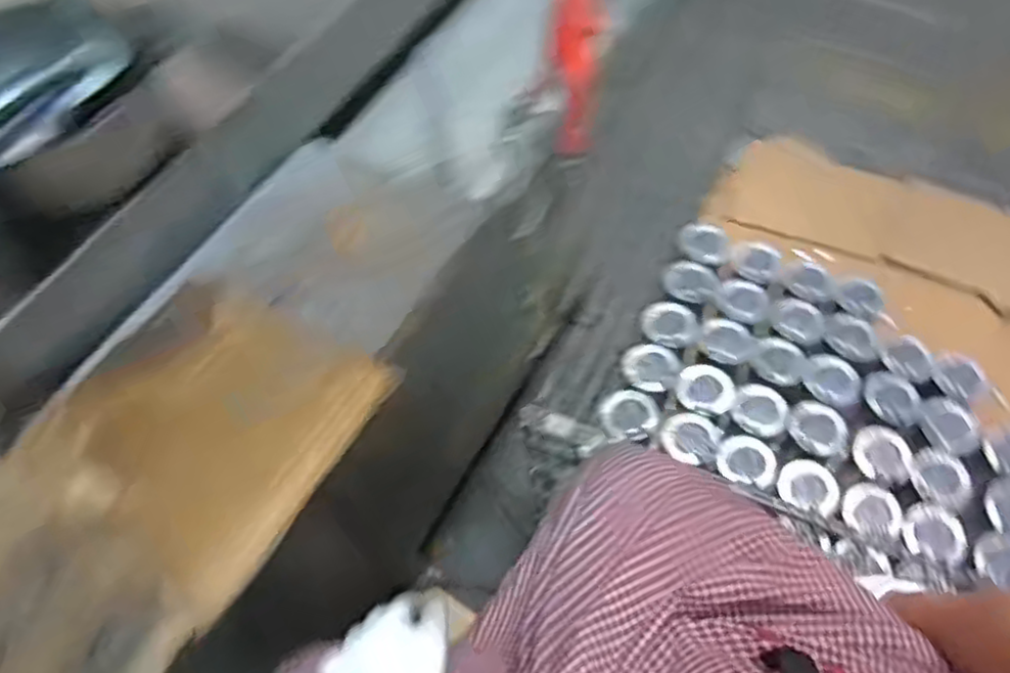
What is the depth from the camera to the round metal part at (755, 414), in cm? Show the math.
Edge pixels: (729, 412), (788, 412)
True size parallel to the image plane ≈ 9.7 cm
Apparent size = 788 - 729 = 59 px
Focal length ≈ 720 px
Distance from the camera = focal length × true size / apparent size = 720 × 9.7 / 59 = 118.4 cm
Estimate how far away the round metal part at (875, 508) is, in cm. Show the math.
Edge pixels: (840, 511), (902, 511)
True size parallel to the image plane ≈ 9.3 cm
Apparent size = 902 - 840 = 62 px
Distance from the camera = focal length × true size / apparent size = 720 × 9.3 / 62 = 108.0 cm
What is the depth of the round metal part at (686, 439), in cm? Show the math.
Edge pixels: (658, 429), (718, 448)
True size parallel to the image plane ≈ 10.0 cm
Apparent size = √((718 - 658)² + (448 - 429)²) = 63 px
Distance from the camera = focal length × true size / apparent size = 720 × 10.0 / 63 = 114.3 cm
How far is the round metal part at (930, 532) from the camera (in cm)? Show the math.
Edge pixels: (902, 536), (966, 536)
True size parallel to the image plane ≈ 9.4 cm
Apparent size = 966 - 902 = 64 px
Distance from the camera = focal length × true size / apparent size = 720 × 9.4 / 64 = 105.8 cm
